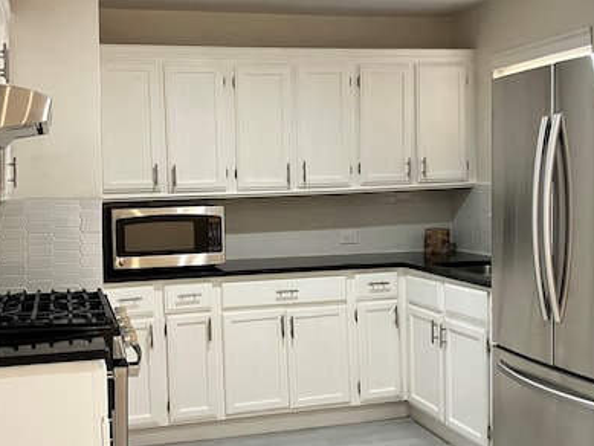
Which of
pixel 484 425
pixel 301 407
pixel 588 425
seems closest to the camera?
pixel 588 425

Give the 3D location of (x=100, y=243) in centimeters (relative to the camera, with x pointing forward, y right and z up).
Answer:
(384, -90, -9)

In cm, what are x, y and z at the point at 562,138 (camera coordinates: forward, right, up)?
(289, 91, 29)

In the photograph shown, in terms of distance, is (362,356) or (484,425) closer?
(484,425)

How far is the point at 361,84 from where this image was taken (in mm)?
4966

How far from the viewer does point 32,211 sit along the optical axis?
147 inches

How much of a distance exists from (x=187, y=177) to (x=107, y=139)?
48cm

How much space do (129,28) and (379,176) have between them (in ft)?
5.57

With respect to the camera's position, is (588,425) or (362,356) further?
(362,356)

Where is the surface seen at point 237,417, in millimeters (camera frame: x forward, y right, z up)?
(4643, -330, -1078)

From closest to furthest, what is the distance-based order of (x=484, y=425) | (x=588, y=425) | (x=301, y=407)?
(x=588, y=425), (x=484, y=425), (x=301, y=407)

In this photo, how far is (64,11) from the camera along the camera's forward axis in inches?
145

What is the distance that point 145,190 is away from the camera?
4.60 meters

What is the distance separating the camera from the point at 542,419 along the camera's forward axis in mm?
3098

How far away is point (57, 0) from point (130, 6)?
1.18 m

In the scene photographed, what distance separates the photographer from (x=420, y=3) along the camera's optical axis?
4.97m

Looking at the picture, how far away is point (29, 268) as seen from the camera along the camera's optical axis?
148 inches

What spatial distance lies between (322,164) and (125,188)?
1.15 metres

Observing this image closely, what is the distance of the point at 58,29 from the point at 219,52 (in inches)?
47.4

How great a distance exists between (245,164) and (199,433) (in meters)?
1.52

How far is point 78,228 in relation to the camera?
3789 millimetres

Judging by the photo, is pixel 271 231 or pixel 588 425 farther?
pixel 271 231

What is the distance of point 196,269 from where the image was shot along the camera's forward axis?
182 inches
